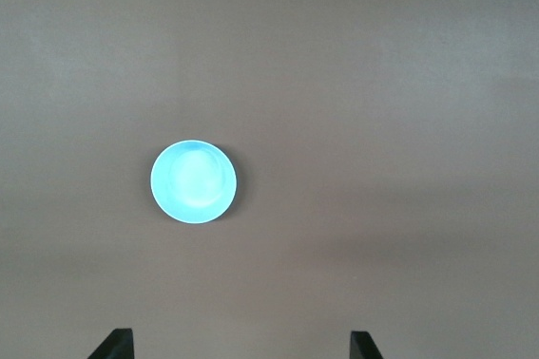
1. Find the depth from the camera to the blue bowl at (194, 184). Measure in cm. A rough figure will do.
56
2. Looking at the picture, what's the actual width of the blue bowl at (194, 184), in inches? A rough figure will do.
5
